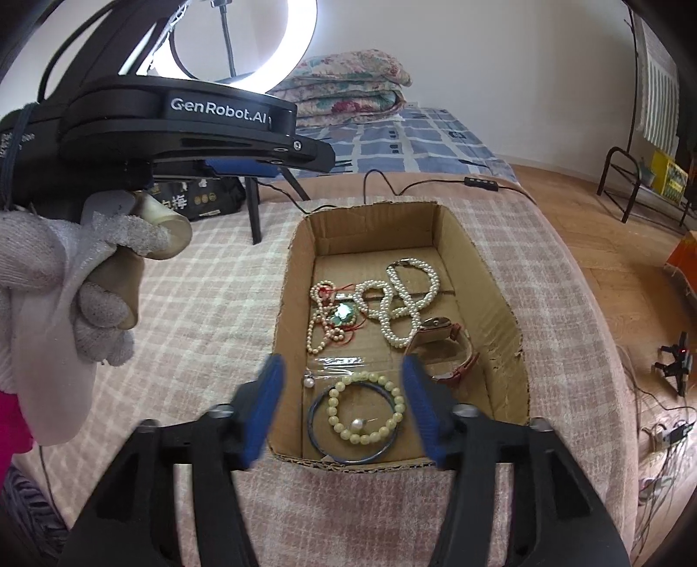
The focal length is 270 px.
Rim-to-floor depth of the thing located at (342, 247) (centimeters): 5 cm
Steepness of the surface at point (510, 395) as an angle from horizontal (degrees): 88 deg
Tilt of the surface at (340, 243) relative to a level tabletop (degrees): 76 deg
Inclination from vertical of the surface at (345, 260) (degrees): 87 deg
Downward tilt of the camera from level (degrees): 45 deg
